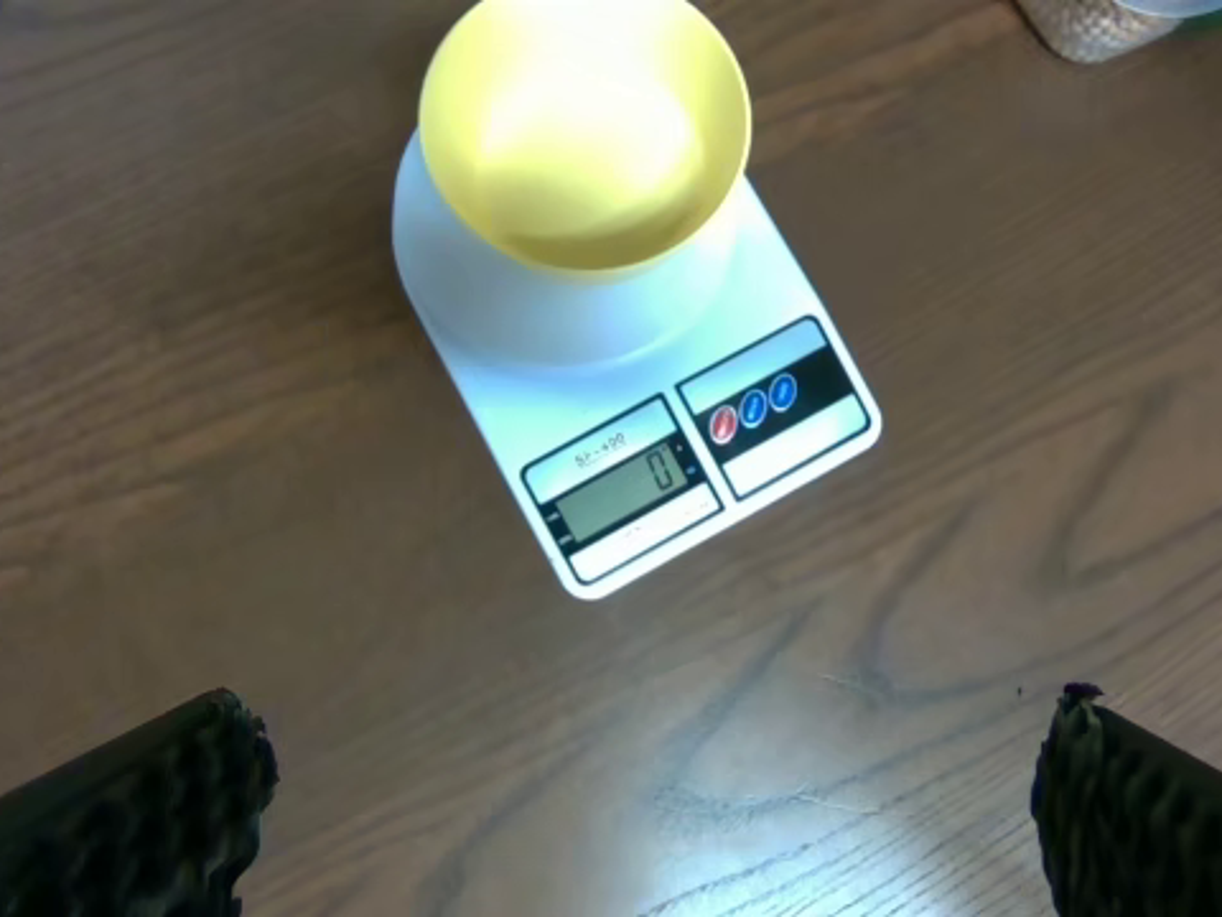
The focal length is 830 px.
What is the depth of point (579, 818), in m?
0.34
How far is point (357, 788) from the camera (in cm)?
33.5
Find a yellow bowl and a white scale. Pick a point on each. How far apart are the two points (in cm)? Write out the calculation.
Yellow bowl: at (584, 90), depth ~ 33.7 cm
White scale: at (663, 385), depth ~ 34.4 cm
Difference in the image plane ~ 12.5 cm
Depth difference = 34.4 - 33.7 = 0.7 cm
Straight-line distance = sqrt(difference in the image plane**2 + depth difference**2) = sqrt(12.5**2 + 0.7**2) = 12.5 cm
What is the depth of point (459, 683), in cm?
34.3
